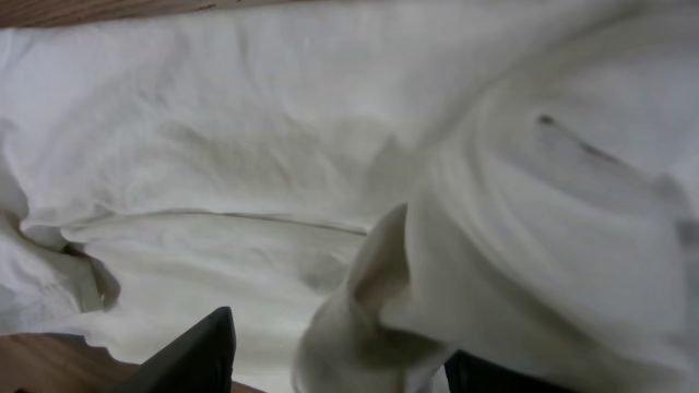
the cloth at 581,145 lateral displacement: 5.6 cm to the right
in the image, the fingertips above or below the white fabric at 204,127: below
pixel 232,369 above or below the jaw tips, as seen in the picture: below
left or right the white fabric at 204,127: left
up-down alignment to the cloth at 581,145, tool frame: 4.7 cm up
